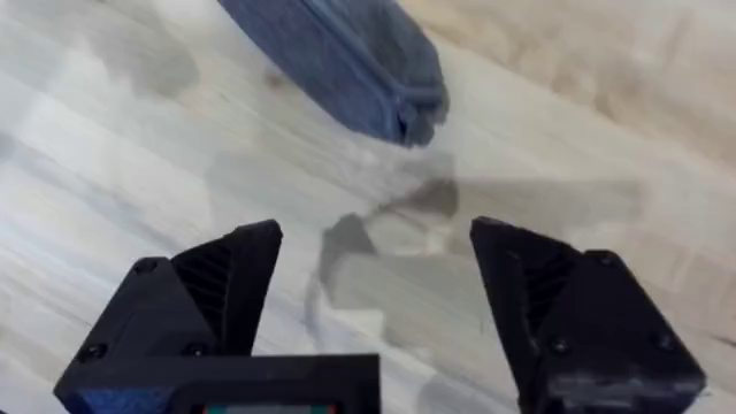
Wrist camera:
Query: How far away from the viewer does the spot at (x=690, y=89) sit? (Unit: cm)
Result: The camera is 29.9 centimeters from the spot at (x=690, y=89).
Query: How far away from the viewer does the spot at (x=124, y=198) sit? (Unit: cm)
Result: The camera is 35.3 centimeters from the spot at (x=124, y=198).
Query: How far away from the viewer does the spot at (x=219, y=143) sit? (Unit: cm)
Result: The camera is 34.2 centimeters from the spot at (x=219, y=143).
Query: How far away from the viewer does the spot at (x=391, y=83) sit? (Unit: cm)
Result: The camera is 25.3 centimeters from the spot at (x=391, y=83).
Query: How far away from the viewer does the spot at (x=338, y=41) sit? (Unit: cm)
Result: The camera is 25.0 centimeters from the spot at (x=338, y=41).
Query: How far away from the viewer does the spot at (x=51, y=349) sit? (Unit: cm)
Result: The camera is 36.5 centimeters from the spot at (x=51, y=349).
